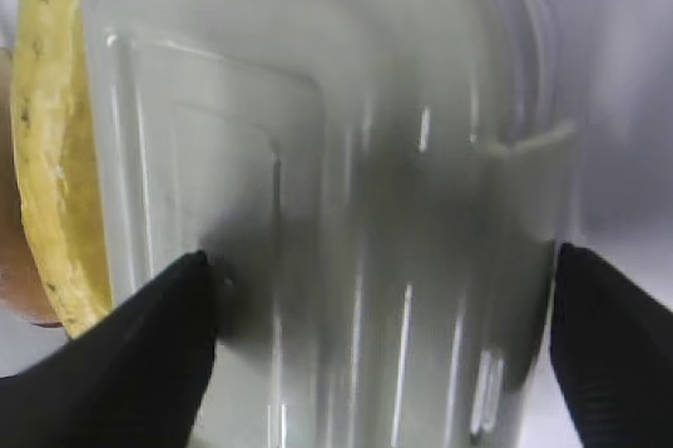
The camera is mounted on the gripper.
- end effector proximity winner the box near (360, 135) vs the banana near (45, 159): box
